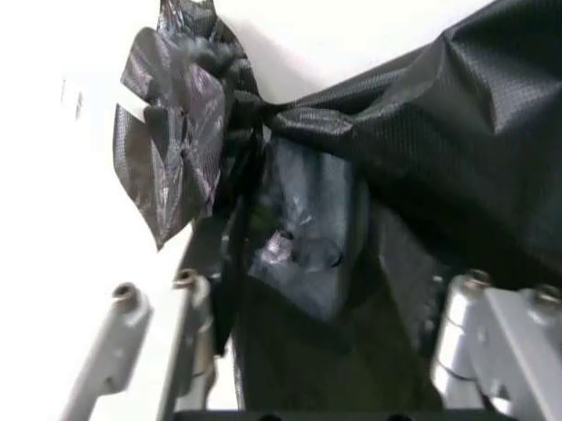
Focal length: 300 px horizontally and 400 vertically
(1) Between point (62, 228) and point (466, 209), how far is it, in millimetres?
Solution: approximately 260 millimetres
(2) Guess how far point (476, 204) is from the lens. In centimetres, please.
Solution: approximately 11.2 centimetres
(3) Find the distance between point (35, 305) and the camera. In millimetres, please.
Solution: approximately 259 millimetres
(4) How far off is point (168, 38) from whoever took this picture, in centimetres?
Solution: approximately 11.7 centimetres
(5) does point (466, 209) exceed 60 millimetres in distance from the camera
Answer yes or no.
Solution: yes
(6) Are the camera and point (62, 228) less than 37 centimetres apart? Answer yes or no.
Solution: yes
